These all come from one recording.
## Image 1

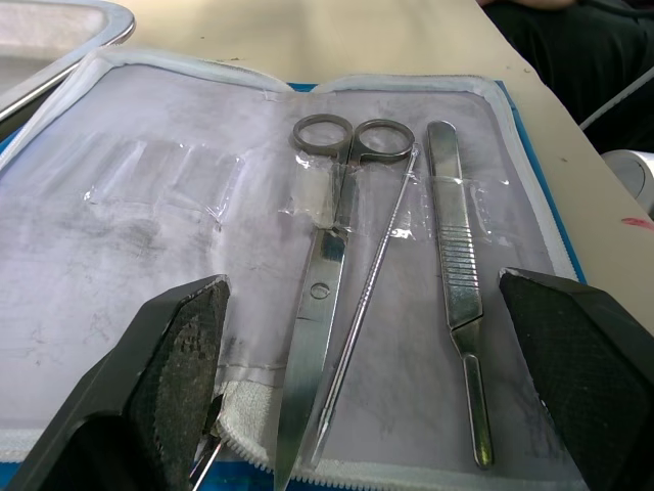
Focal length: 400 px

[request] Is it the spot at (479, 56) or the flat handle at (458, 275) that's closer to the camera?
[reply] The flat handle at (458, 275).
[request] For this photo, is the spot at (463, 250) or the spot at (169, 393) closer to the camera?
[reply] The spot at (169, 393) is the nearer one.
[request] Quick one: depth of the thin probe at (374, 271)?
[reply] Approximately 106 millimeters.
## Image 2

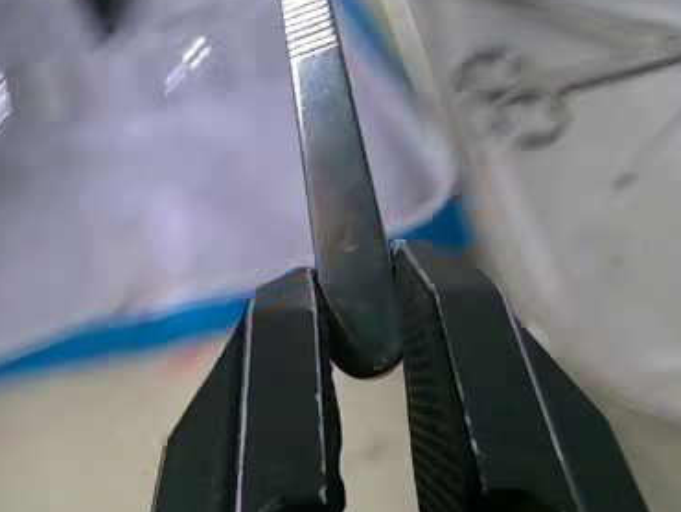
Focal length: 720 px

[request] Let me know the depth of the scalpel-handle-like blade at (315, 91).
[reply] Estimated at 118 millimeters.
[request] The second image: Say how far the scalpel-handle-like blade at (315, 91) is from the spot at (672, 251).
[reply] Estimated: 159 millimeters.
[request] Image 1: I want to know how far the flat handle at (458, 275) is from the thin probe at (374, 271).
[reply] It's about 22 millimeters.
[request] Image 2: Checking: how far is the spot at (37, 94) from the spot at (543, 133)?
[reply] That's roughly 168 millimeters.
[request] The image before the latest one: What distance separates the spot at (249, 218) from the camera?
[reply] It's roughly 120 millimeters from the lens.
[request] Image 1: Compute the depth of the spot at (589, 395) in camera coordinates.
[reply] I'd say 66 millimeters.
